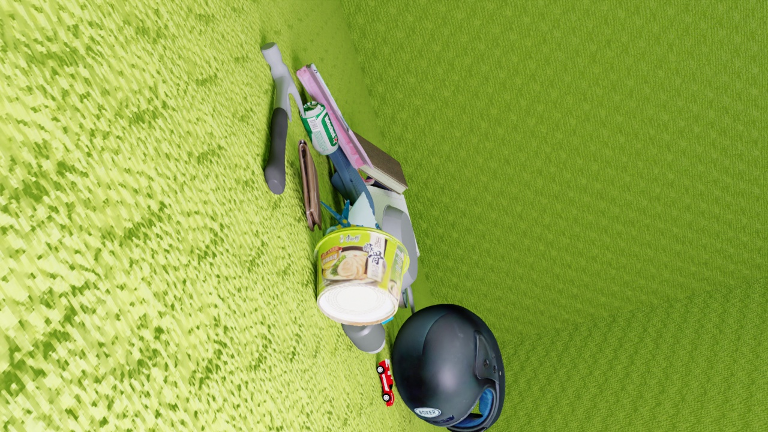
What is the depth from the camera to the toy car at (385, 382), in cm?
110.7
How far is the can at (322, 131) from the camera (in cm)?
107.1
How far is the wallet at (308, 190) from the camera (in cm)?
86.4
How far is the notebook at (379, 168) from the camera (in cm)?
143.7
